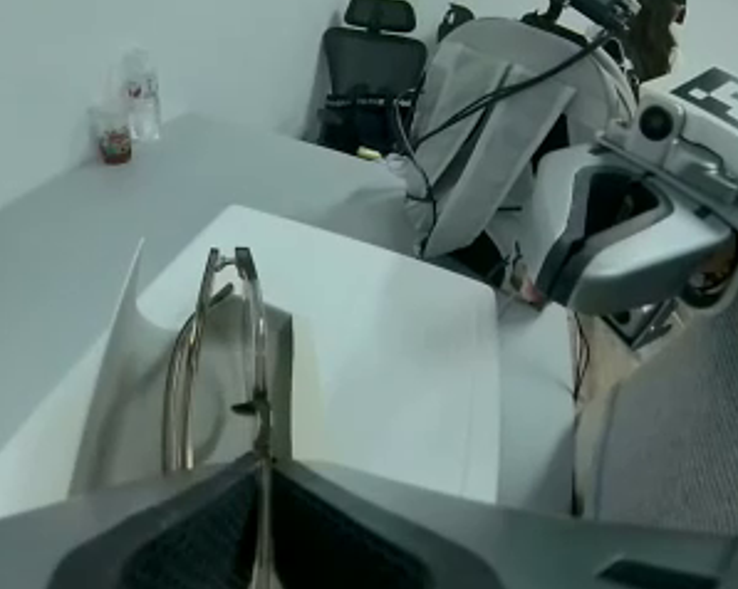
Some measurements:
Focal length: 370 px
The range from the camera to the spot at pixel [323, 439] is 17.5 cm.
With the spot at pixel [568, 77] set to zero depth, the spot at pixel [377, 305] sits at -15.0 cm.
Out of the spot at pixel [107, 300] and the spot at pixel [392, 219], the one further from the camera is the spot at pixel [392, 219].
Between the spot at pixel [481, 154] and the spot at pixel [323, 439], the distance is 42.4 cm.
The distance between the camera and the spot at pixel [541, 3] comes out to 197.9 cm.
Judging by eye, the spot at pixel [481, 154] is 47.5 cm from the camera.
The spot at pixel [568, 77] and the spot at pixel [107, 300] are 65.6 cm apart.
